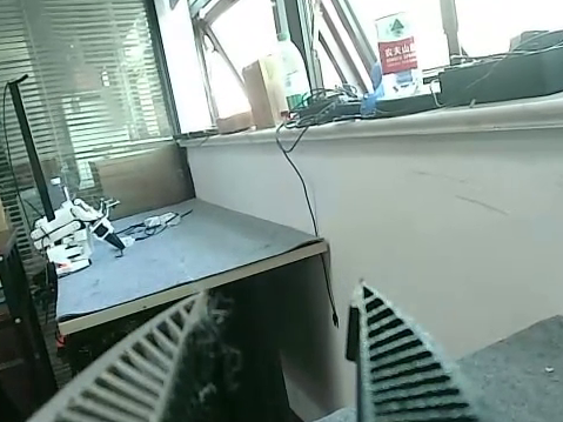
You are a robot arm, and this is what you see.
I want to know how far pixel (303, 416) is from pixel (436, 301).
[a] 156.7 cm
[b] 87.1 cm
[b] 87.1 cm
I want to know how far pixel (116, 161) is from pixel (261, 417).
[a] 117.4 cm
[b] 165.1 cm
[a] 117.4 cm
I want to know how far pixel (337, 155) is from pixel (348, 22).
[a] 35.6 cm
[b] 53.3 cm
[a] 35.6 cm
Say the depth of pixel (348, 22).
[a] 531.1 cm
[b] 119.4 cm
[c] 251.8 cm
[b] 119.4 cm
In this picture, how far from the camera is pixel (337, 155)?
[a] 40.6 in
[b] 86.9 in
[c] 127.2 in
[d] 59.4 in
[a] 40.6 in
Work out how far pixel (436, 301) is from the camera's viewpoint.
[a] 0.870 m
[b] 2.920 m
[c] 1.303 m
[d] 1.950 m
[a] 0.870 m
